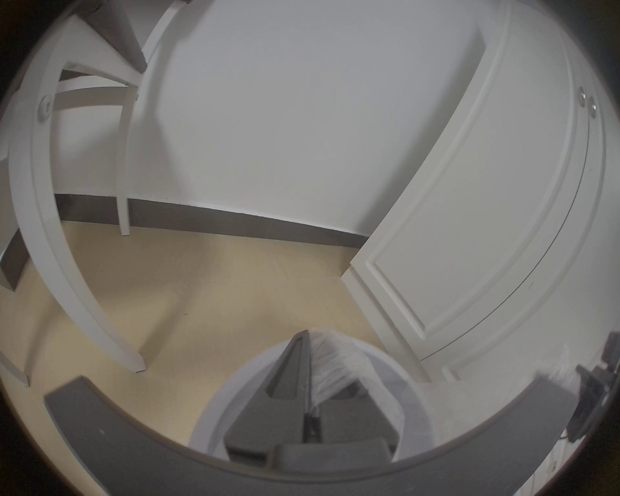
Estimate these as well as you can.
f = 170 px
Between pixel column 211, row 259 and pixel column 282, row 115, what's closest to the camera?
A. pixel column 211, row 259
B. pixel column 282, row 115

B. pixel column 282, row 115

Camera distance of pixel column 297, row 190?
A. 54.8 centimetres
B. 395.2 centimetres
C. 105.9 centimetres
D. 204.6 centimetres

A. 54.8 centimetres

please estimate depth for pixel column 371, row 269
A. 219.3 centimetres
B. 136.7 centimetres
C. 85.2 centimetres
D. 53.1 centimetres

D. 53.1 centimetres

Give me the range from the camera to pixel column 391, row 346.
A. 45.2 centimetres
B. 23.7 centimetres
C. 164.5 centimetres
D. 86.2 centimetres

A. 45.2 centimetres

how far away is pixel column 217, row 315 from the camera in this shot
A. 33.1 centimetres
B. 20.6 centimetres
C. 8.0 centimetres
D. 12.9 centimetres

A. 33.1 centimetres

